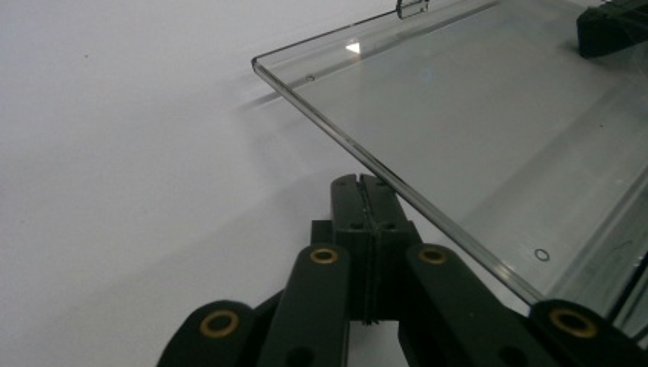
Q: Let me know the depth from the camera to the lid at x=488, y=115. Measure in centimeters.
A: 15
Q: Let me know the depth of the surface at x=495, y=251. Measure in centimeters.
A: 10
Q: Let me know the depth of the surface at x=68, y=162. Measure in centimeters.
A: 10
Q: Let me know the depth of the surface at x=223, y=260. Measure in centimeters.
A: 10
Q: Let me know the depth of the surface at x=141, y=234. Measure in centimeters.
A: 10
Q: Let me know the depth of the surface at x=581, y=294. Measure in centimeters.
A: 10
